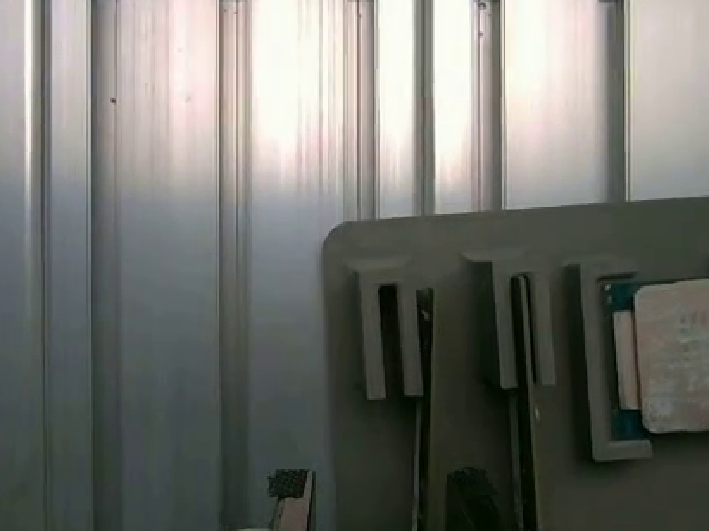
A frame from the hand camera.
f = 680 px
### Quick one: depth of the spot at pixel (627, 364)?
a) 3 cm
b) 20 cm
c) 5 cm
d) 10 cm
b)

### What is the depth value of the spot at pixel (414, 97)?
a) 21 cm
b) 11 cm
a)

### Work out how far the spot at pixel (580, 47) is from the camera's viewpoint.
a) 15 cm
b) 22 cm
b)

### What distance is there between the spot at pixel (573, 524) and the spot at pixel (414, 97)?
a) 14 cm
b) 25 cm
a)

### depth from camera for the spot at pixel (14, 419)
a) 14 cm
b) 30 cm
c) 21 cm
c)

### depth from camera for the spot at pixel (665, 409)
a) 19 cm
b) 10 cm
a)

